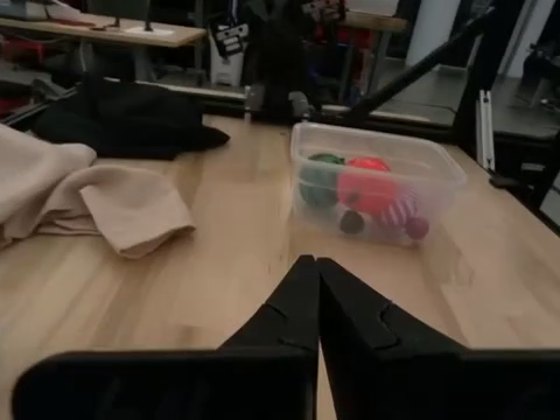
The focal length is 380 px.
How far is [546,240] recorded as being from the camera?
18.14 inches

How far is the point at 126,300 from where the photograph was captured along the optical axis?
287 mm

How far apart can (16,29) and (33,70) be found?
149.7cm

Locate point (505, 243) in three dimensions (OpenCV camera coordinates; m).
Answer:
(0.268, 0.039, 0.443)

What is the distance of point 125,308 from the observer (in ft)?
0.92

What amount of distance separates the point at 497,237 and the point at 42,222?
496mm

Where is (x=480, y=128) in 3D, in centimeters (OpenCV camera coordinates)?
(36.8, -14.9, 69.0)

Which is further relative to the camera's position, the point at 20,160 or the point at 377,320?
the point at 20,160

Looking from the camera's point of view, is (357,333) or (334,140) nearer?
(357,333)

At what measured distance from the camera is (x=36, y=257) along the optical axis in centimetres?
31.3

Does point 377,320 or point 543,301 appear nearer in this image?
point 377,320

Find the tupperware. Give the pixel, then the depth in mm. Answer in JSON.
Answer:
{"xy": [375, 181], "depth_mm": 359}

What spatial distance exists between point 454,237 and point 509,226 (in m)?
0.10

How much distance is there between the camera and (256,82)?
70.2 centimetres

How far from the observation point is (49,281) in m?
0.29

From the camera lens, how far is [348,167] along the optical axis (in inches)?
14.01

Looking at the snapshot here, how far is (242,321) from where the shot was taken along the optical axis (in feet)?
0.94

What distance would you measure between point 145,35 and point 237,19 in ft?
6.12
